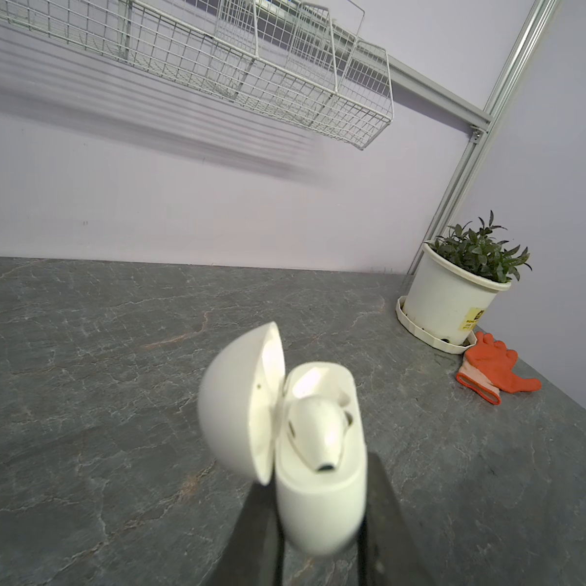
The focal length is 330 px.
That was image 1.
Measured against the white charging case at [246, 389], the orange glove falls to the right in the image.
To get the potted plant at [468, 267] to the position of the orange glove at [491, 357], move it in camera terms 5.9 centimeters right, 15.2 centimeters down and 3.8 centimeters forward.
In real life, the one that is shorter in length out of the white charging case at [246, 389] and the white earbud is the white earbud.
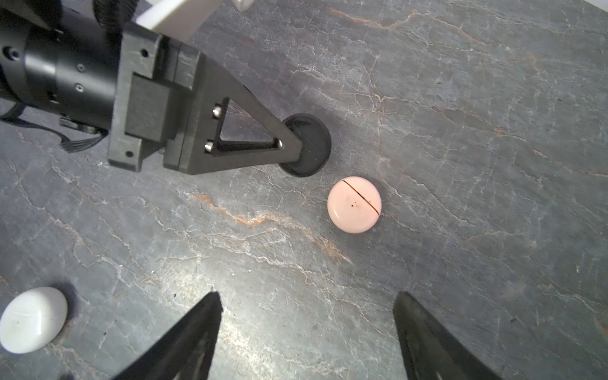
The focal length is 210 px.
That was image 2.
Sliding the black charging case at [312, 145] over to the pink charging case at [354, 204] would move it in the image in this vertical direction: down.
